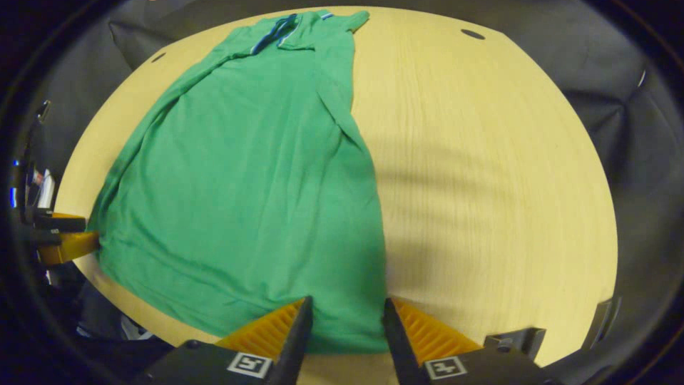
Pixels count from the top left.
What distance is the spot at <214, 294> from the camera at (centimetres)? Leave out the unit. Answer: 13.1
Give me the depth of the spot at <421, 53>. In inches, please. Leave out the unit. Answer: 9.8
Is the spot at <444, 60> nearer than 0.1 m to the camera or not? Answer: no
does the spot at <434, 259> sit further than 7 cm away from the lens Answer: yes
